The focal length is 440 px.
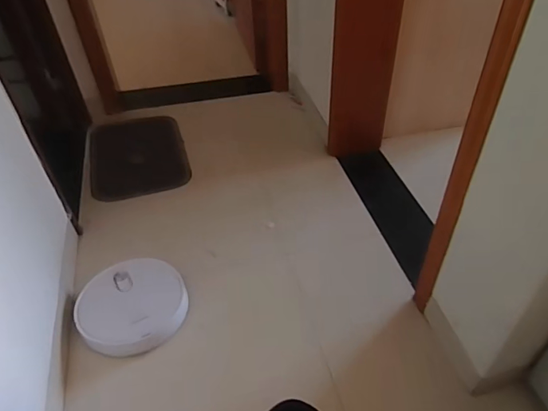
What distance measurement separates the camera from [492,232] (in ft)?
3.116

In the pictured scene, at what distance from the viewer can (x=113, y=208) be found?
1.790 metres

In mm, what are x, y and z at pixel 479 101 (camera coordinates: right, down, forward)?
(423, -213, 868)

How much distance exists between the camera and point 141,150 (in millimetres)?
1785

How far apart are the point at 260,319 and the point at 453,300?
0.561 metres

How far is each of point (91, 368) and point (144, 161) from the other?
2.764 feet

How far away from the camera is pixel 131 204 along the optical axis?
70.98 inches

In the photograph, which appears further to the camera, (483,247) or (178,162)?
(178,162)

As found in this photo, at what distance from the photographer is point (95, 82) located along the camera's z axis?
2143 mm

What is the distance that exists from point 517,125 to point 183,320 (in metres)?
1.034

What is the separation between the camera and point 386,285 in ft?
4.741

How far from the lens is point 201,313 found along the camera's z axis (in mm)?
1351

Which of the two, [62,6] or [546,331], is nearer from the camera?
[546,331]

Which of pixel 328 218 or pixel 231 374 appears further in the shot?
pixel 328 218

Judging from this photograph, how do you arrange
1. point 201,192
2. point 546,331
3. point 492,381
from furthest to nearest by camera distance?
1. point 201,192
2. point 492,381
3. point 546,331

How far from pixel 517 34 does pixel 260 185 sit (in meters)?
1.220

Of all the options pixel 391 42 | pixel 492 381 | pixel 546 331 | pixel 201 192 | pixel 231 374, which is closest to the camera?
pixel 546 331

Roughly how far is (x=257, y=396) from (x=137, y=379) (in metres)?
0.335

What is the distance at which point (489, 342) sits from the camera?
1046 mm

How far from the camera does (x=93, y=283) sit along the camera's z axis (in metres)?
1.383

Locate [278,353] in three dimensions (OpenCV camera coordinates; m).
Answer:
(0.016, 0.433, 1.258)

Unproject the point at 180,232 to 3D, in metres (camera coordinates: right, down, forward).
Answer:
(-0.353, 0.105, 1.707)

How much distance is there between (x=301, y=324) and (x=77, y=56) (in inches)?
61.54
